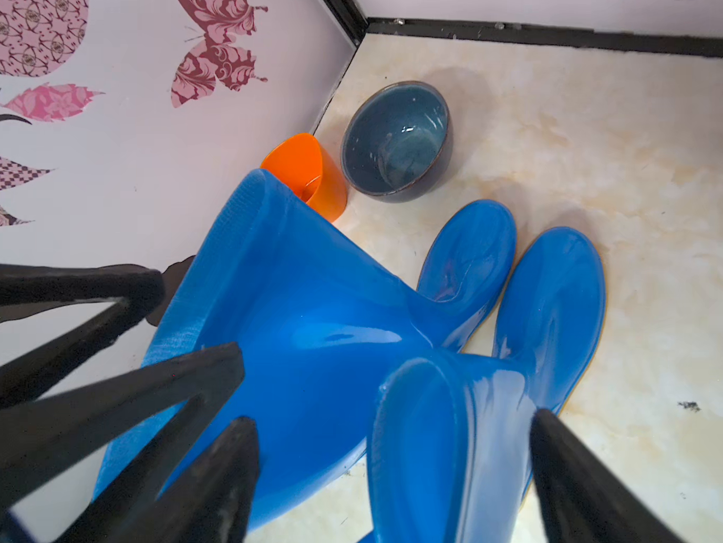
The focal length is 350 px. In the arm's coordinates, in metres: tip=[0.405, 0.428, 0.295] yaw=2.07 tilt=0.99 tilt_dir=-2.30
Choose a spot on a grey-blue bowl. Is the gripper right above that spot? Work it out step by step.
Grey-blue bowl: at (397, 138)
Spot straight below the gripper: (537, 420)
Offset right in the image ≈ -0.120 m
Offset up in the image ≈ 0.310 m
Image right, in the arm's axes = (cos(yaw), sin(yaw)) = (cos(2.07), sin(2.07)) = (-0.479, 0.878)
Image up, in the arm's axes = (-sin(yaw), cos(yaw)) = (-0.878, -0.479)
Move = offset right × image right + offset up × image up = -0.120 × (-0.479, 0.878) + 0.310 × (-0.878, -0.479) = (-0.215, -0.254) m
Target = tip + move = (0.405, 0.428) + (-0.215, -0.254) = (0.190, 0.174) m
Length of the move = √((-0.215)² + (-0.254)²) = 0.333 m
Lined up (within 0.02 m)? 0.333 ≥ 0.02, so no
